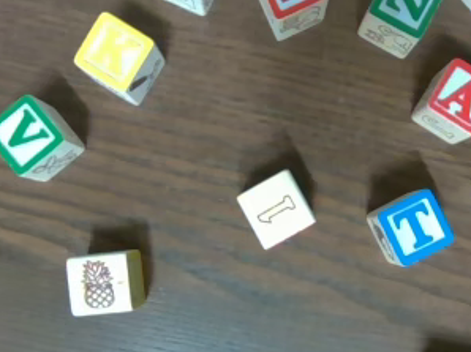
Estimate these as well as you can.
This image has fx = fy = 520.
Prompt: If the pineapple-faced cube at (103, 275) were pushed straight away from the blue-lettered cube at (410, 224), which way would it move from the camera's view, right or left?
Response: Left

Prompt: Tallying items from right to left across the image, does the pineapple-faced cube at (103, 275) get tallied before the red-lettered cube at (462, 95)?
Response: No

Prompt: Sorting the image centre and the red-lettered cube at (462, 95) by x descending, which comes first, the object or the centre?
Response: The object

